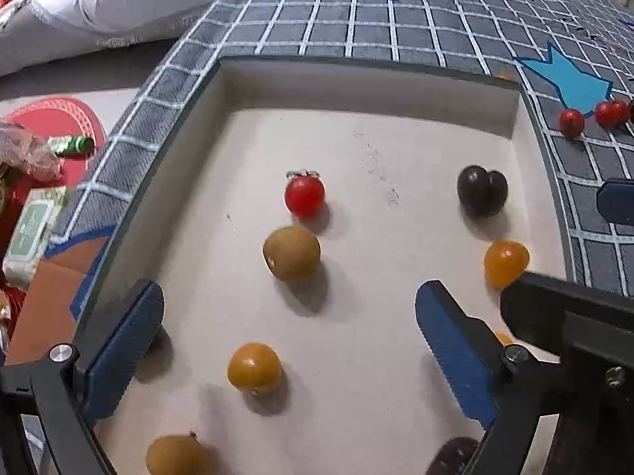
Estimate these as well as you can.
**Question:** How broad is the tan round fruit at x=292, y=250? [centimeters] Leave out the unit.
**Answer:** 2.4

**Question:** Grasp planning: width of the red tomato at x=305, y=191? [centimeters] Leave out the unit.
**Answer:** 1.9

**Question:** Give me the depth of the yellow fruit at x=253, y=369. [centimeters] Leave out the unit.
**Answer:** 11.5

